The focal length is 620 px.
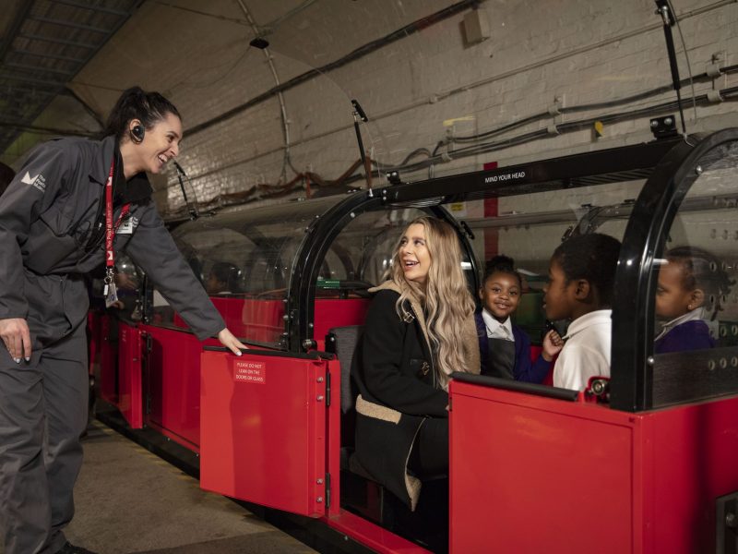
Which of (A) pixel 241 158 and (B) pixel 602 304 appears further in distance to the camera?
(A) pixel 241 158

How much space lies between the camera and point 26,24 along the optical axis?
615 centimetres

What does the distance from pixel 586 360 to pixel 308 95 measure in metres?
4.94

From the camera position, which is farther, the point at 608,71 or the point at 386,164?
the point at 386,164

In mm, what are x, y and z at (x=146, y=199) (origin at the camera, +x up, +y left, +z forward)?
(298, 861, 2408)

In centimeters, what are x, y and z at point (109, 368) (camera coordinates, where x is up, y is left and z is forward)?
(-75, 211, 506)

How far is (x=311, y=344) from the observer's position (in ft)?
8.72

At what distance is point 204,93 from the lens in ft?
22.9

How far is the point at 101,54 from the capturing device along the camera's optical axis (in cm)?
695

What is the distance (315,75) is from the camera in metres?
5.82

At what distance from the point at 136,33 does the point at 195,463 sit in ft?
15.8

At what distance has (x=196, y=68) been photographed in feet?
21.7

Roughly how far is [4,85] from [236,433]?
22.5 ft

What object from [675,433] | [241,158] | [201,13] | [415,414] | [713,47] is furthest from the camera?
[241,158]

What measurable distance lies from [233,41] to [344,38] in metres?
1.52

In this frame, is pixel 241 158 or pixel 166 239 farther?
pixel 241 158

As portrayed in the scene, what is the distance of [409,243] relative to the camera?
260cm

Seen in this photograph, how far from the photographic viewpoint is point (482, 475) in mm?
1767

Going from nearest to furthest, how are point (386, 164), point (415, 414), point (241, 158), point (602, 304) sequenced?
point (602, 304) → point (415, 414) → point (386, 164) → point (241, 158)

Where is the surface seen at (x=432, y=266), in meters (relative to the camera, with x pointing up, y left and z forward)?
(0.04, -0.26, 2.58)

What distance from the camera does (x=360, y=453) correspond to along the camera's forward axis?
97.1 inches

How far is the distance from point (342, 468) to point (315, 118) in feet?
13.6

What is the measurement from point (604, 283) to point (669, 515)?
0.64 m
